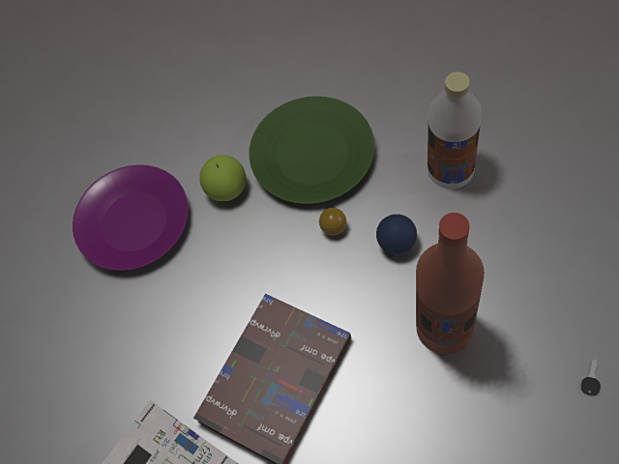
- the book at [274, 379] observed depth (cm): 101
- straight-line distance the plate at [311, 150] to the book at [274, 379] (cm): 37
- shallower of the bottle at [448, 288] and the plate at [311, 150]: bottle
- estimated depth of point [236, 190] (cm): 113
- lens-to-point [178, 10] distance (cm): 135
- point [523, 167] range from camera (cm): 113
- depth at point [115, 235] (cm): 116
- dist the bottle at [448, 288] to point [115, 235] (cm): 55
